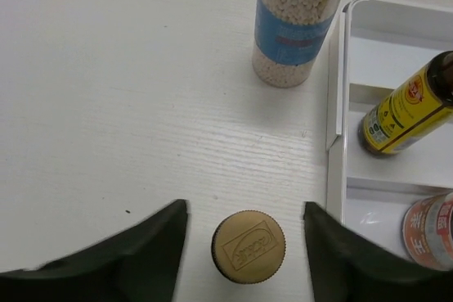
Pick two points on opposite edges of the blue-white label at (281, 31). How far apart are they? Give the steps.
True size ≈ 5.5 cm
Edge pixels: (255, 24), (321, 44)
Size in pixels = √((321 - 255)² + (44 - 24)²) = 69 px
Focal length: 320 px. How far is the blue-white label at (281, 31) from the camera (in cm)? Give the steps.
Depth = focal length · true size / size in pixels = 320 · 5.5 / 69 = 25.5 cm
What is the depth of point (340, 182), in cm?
24.5
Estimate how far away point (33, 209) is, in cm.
26.5
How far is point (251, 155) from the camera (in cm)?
28.8
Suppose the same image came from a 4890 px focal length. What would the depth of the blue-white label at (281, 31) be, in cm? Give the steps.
Depth = focal length · true size / size in pixels = 4890 · 5.5 / 69 = 389.8 cm
